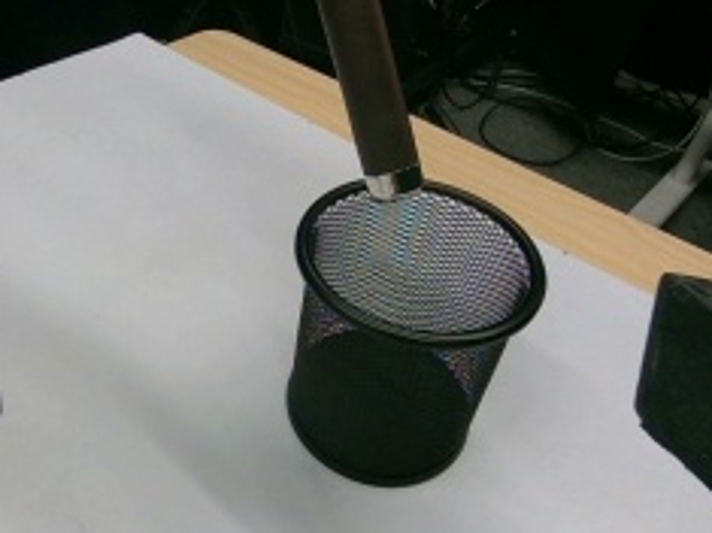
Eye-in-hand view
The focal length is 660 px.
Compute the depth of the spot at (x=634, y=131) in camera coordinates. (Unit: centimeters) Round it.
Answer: It's 183 centimeters away.
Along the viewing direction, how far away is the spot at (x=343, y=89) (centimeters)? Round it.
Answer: The spot at (x=343, y=89) sits about 22 centimeters away.
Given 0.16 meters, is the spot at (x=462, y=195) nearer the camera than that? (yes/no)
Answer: No
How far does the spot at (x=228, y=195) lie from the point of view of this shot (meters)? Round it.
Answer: The camera is 0.41 meters from the spot at (x=228, y=195).
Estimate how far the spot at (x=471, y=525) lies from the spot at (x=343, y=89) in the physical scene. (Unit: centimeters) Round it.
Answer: I'd say 18 centimeters.
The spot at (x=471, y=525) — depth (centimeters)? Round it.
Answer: Its depth is about 28 centimeters.
